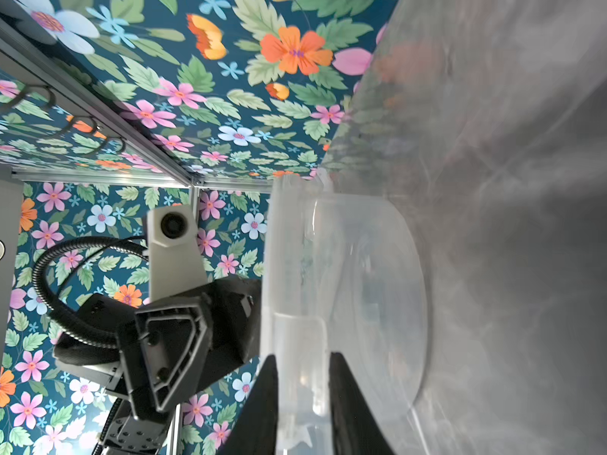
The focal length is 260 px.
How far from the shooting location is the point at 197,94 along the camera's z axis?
38.9cm

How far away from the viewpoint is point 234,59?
31.2cm

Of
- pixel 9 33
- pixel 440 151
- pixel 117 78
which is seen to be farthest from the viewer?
pixel 117 78

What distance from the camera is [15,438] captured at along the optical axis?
2.287 feet

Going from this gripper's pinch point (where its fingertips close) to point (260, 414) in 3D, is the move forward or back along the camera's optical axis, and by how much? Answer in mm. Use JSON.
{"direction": "back", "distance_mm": 27}

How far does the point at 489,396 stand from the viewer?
0.096m

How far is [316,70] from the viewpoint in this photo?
0.321 meters

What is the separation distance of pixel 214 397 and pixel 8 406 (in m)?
0.592

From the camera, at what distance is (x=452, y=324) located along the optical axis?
0.381 ft

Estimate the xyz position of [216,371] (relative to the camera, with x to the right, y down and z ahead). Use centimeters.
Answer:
(-6.6, 10.0, 19.0)

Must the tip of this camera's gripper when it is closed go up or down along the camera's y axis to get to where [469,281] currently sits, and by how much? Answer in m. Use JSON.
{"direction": "up", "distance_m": 0.028}

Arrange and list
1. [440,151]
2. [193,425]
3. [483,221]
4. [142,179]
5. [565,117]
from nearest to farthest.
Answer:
[565,117]
[483,221]
[440,151]
[193,425]
[142,179]

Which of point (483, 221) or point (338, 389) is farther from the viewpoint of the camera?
point (483, 221)

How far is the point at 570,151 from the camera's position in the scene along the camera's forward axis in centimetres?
7.3

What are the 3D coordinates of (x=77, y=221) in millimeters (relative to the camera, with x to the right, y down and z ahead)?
(-729, -20, 785)

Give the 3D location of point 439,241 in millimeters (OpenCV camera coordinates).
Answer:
(66, 6, 127)

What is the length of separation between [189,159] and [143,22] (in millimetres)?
441

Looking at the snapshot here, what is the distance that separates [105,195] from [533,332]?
3.382 ft

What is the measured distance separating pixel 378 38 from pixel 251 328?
0.289 metres

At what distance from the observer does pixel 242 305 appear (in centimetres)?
19.4

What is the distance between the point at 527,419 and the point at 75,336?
0.919 ft

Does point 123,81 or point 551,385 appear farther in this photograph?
point 123,81

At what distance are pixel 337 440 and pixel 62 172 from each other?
42.38 inches

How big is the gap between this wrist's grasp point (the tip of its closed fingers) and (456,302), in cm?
7.4

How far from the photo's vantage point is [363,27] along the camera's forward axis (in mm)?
253

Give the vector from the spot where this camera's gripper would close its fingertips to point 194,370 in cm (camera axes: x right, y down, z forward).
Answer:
(-6.4, 3.3, 6.0)

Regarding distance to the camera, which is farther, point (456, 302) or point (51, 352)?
point (51, 352)
